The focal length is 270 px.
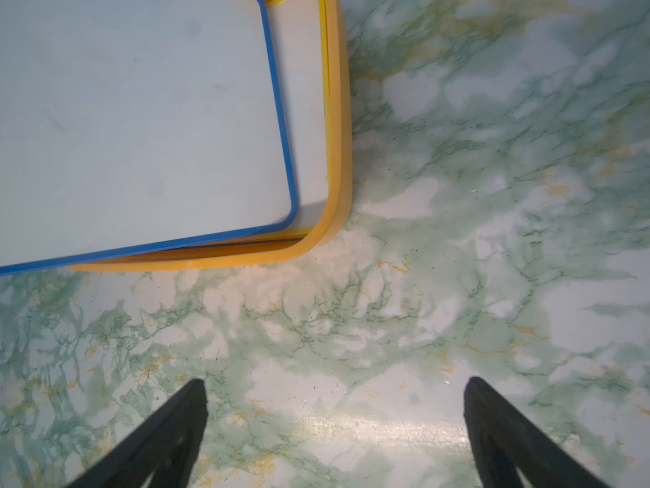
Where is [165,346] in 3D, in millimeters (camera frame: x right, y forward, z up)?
(-185, 318, -110)

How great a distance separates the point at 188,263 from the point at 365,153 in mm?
168

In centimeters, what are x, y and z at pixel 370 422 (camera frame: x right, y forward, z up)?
(3.8, 23.1, -13.9)

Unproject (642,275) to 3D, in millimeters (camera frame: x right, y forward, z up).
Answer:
(201, 172, -19)

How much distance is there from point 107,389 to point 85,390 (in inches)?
1.75

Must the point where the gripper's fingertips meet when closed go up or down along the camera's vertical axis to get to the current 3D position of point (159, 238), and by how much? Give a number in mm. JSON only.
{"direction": "up", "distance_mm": 53}

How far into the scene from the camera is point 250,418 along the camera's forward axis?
27.4 cm

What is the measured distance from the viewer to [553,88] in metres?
0.191

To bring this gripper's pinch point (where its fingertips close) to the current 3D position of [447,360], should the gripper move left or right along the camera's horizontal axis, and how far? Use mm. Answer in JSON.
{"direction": "right", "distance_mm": 93}

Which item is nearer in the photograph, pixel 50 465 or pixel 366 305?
pixel 366 305

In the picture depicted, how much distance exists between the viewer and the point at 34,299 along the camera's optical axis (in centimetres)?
41.6

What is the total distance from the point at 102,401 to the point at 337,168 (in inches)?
16.51

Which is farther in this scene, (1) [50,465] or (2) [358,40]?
(1) [50,465]

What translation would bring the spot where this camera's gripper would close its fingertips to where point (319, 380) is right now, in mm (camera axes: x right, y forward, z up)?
(-5, 152, -65)

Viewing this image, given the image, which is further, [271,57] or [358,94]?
[358,94]

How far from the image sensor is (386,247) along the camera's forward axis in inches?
9.03

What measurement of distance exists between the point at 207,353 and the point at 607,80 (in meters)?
0.398

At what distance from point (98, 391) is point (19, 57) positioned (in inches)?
14.02

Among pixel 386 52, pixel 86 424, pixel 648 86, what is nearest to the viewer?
pixel 648 86

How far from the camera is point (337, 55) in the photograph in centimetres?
16.2

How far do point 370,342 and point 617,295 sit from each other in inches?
6.59

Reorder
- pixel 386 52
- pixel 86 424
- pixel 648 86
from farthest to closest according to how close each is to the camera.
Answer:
pixel 86 424
pixel 386 52
pixel 648 86

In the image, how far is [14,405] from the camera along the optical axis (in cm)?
42.7

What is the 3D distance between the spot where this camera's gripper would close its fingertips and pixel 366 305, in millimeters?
143

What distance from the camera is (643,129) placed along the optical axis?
6.82 inches

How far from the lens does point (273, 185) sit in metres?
0.192

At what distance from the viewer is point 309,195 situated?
0.188 metres
